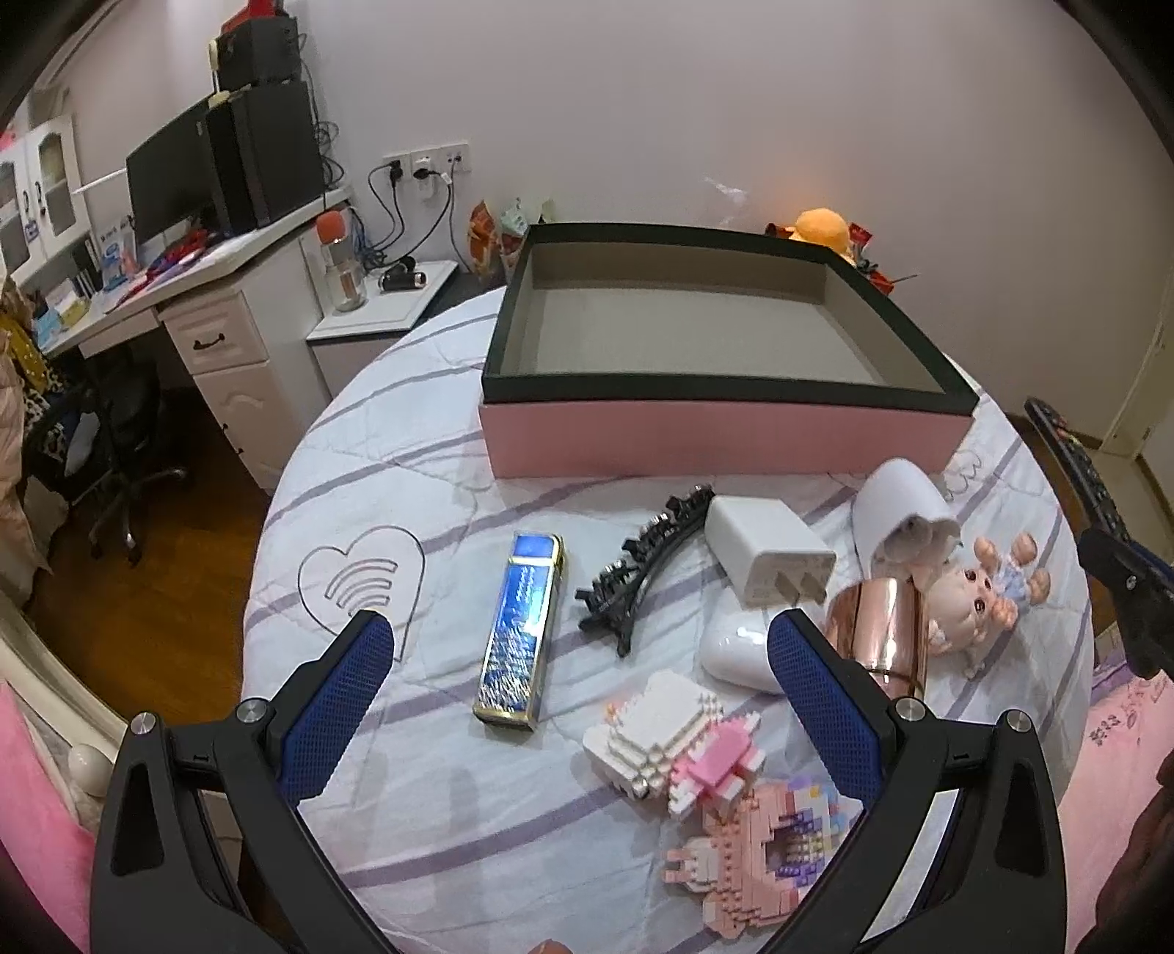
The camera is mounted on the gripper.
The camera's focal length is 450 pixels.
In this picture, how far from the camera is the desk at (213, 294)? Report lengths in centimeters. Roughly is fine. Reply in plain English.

From the viewpoint of this photo, the desk at (213, 294) is 66 cm away.

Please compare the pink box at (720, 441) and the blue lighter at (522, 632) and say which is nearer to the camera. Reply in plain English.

Of the blue lighter at (522, 632) and the pink box at (720, 441), the one nearer the lens is the blue lighter.

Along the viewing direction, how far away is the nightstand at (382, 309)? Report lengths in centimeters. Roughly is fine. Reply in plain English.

The estimated depth of the nightstand at (382, 309) from the camera is 97 cm.

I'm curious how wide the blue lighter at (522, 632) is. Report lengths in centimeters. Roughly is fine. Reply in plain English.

A gripper closing on the blue lighter at (522, 632) needs an opening of about 2 cm.

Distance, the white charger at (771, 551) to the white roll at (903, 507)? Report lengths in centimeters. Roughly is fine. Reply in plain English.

Going straight from the white charger at (771, 551) to the white roll at (903, 507) covers 8 cm.

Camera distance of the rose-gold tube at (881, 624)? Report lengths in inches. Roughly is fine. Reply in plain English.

The rose-gold tube at (881, 624) appears at a camera distance of 5 in.

